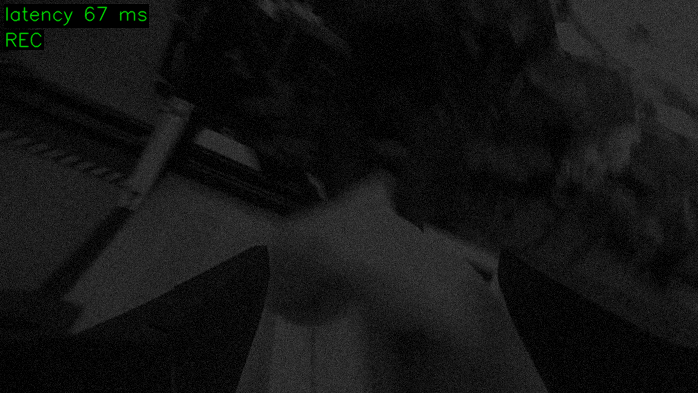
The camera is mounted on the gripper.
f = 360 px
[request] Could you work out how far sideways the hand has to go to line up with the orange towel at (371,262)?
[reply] That's 0.2 in to the left.
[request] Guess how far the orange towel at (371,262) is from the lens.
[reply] About 4.0 in.
